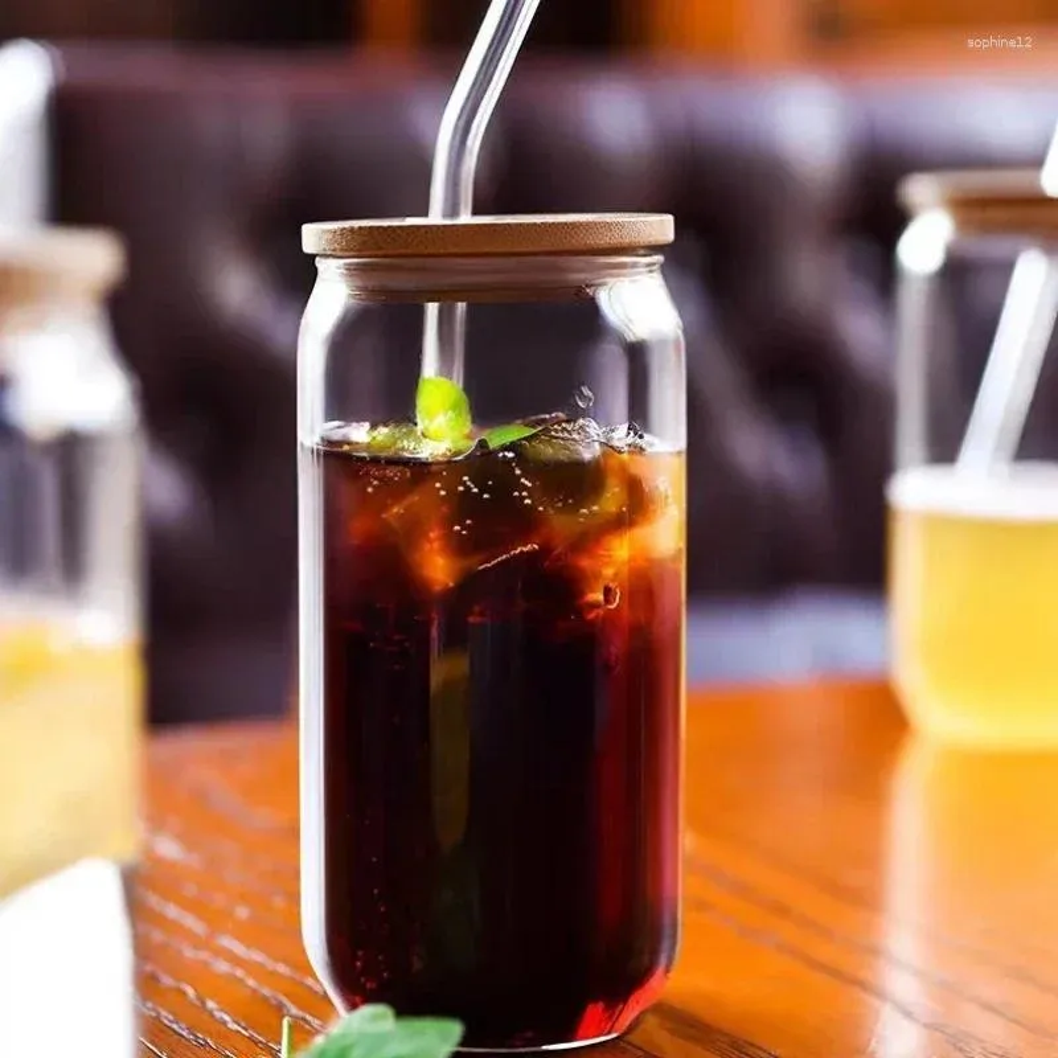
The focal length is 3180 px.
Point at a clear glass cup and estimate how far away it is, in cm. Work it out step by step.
Pixel: (491, 627)
Endpoints: (491, 224), (497, 1044)
Span in pixels = sqrt((497 - 491)**2 + (1044 - 224)**2) = 820 px
Physical span ~ 15.7 cm
Distance = focal length * physical span / span in pixels = 3180 * 15.7 / 820 = 60.9 cm
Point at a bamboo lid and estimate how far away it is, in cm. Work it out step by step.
Pixel: (489, 234)
Endpoints: (302, 240), (672, 232)
Span in pixels = sqrt((672 - 302)**2 + (240 - 232)**2) = 370 px
Physical span ~ 6.8 cm
Distance = focal length * physical span / span in pixels = 3180 * 6.8 / 370 = 58.4 cm
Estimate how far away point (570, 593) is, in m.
0.601
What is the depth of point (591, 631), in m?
0.605
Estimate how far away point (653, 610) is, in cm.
61.6
